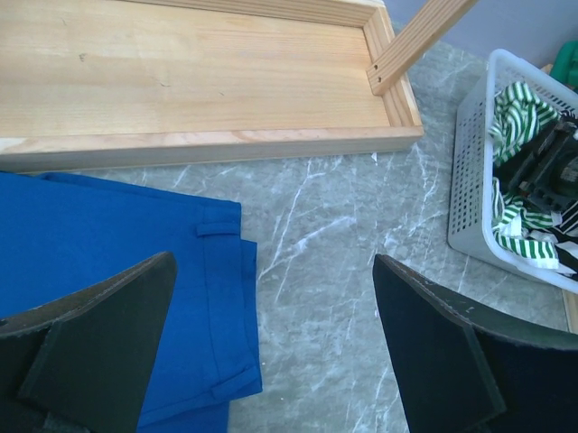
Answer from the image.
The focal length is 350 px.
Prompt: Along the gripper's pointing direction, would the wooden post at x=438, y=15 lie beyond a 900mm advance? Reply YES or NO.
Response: NO

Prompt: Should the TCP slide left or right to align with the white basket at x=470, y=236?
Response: right

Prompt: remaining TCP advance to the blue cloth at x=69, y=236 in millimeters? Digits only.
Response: 112

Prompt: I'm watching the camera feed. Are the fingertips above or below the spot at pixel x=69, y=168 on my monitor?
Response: below

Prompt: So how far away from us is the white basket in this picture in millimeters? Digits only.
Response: 481

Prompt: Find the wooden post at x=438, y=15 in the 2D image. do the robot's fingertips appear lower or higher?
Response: lower

